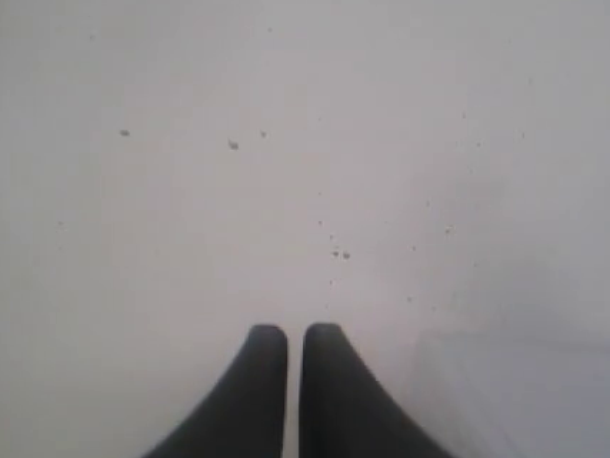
How far away does the surface at 375,104 sit from the point where this was shot?
A) 41.6 inches
B) 21.9 inches
C) 79.0 inches
B)
From where this photo was taken, how far away is the surface at 505,127?
A) 22.2 inches
B) 47.4 inches
C) 4.9 inches
D) 10.4 inches
A)
depth of the surface at 296,24
A) 40.8 inches
B) 11.2 inches
C) 21.4 inches
C)
Give me the range from the camera to the surface at 376,104.
A) 10.9 inches
B) 21.9 inches
B)
In the actual world, the surface at 313,99 is how far from the surface at 376,104?
A) 4.1 inches
B) 2.0 inches
B)
Depth estimate for the surface at 287,278, please.
A) 46.5 inches
B) 22.7 inches
C) 95.1 inches
D) 11.1 inches
B)
Estimate depth: the surface at 296,240.
A) 63.6 inches
B) 22.5 inches
C) 13.4 inches
D) 37.9 inches
B)
How far is the surface at 287,278 to the surface at 375,104?
A) 3.5 inches
B) 1.9 inches
C) 1.1 inches
D) 6.2 inches
D)
